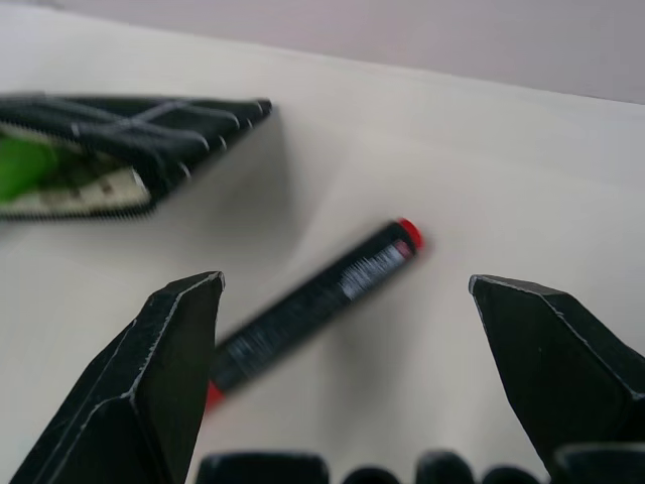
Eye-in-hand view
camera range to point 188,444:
7.1 cm.
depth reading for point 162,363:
6.3 cm.
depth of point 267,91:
23.7 cm.
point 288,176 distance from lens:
20.0 cm.
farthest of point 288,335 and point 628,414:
Point 288,335.
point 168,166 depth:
13.7 cm.
